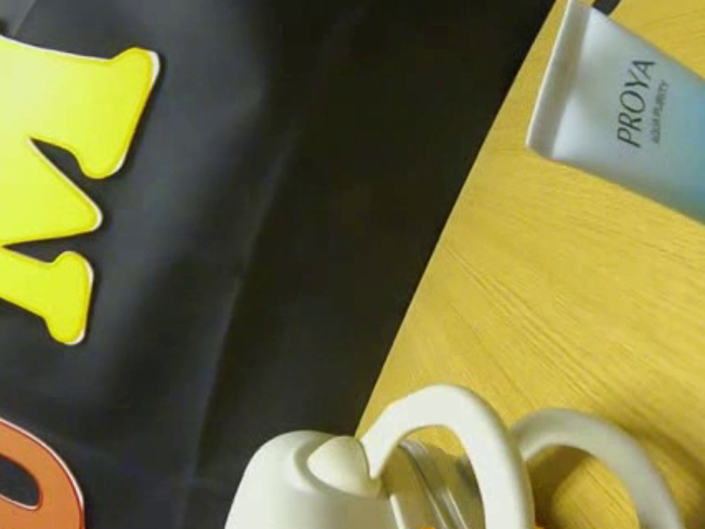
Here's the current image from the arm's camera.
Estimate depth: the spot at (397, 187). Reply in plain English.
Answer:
It's roughly 49.3 centimeters from the lens.
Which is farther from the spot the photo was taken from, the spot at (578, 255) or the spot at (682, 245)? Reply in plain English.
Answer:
I think the spot at (578, 255).
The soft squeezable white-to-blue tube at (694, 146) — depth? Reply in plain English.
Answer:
The soft squeezable white-to-blue tube at (694, 146) sits about 9.6 centimeters away.
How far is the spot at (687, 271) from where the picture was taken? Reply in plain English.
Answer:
18.9 centimeters, roughly.
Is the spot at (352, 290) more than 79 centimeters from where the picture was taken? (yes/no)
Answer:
No.
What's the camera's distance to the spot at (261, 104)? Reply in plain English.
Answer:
The camera is 47.0 centimeters from the spot at (261, 104).
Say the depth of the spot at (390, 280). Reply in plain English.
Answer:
Estimated at 51.2 centimeters.
